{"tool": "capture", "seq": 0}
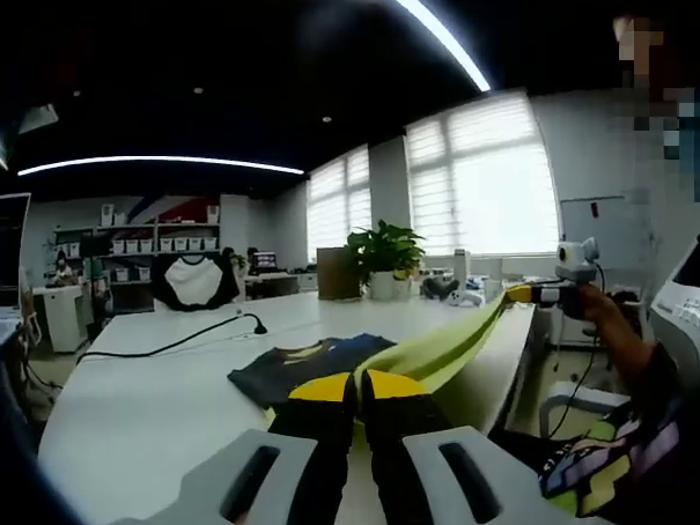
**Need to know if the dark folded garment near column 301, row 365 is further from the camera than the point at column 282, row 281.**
No.

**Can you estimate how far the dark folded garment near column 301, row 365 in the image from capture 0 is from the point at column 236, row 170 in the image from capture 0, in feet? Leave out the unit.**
16.2

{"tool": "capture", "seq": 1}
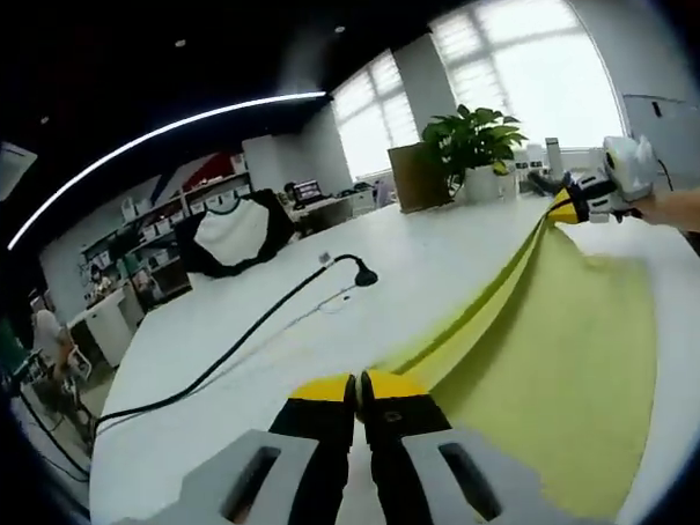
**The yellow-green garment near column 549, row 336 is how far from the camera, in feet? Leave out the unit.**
0.5

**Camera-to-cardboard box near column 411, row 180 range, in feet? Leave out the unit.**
2.8

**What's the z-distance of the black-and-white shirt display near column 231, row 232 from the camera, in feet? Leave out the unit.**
2.8

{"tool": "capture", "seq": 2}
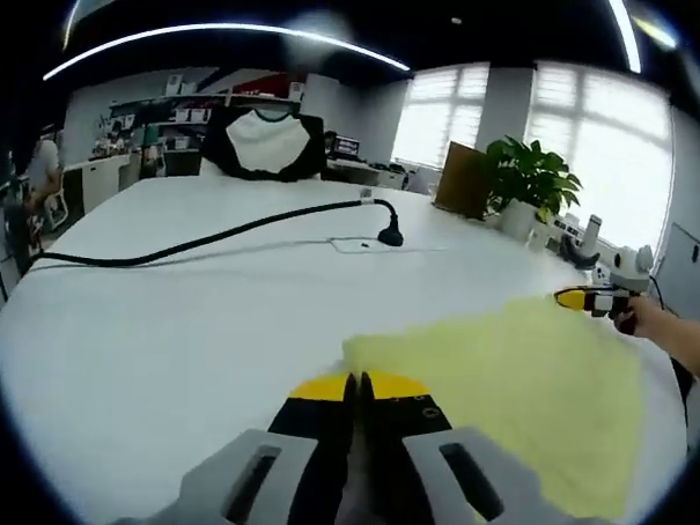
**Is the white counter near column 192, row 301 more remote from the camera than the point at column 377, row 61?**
No.

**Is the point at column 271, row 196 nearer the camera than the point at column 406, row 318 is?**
No.

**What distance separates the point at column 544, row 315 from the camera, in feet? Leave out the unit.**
0.7

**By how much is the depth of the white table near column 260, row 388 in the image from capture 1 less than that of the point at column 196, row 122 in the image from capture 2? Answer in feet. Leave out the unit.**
10.1

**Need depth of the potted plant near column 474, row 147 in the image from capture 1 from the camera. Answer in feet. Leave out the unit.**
2.3

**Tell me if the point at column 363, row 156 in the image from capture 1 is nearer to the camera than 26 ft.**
Yes.

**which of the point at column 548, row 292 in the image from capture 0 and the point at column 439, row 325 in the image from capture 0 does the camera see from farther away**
point at column 439, row 325 in the image from capture 0

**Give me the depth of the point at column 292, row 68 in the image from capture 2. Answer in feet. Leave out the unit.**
12.0

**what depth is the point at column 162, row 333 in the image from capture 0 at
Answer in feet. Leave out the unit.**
1.8

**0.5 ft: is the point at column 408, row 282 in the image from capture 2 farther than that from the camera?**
Yes.

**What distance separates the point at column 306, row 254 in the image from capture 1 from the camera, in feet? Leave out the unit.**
2.3

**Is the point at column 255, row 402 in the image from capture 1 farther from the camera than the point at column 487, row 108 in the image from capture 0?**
No.

